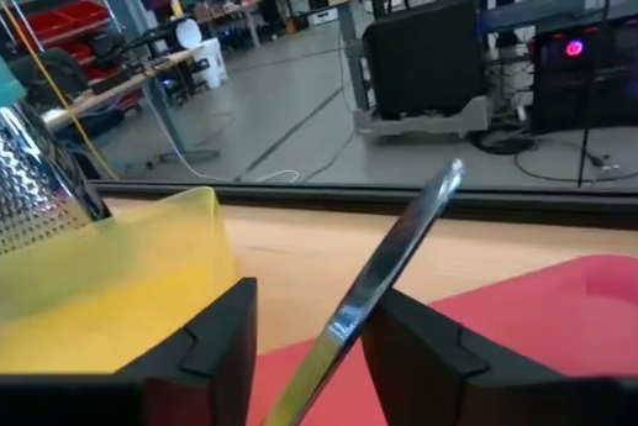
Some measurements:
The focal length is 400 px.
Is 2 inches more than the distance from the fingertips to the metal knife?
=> Yes
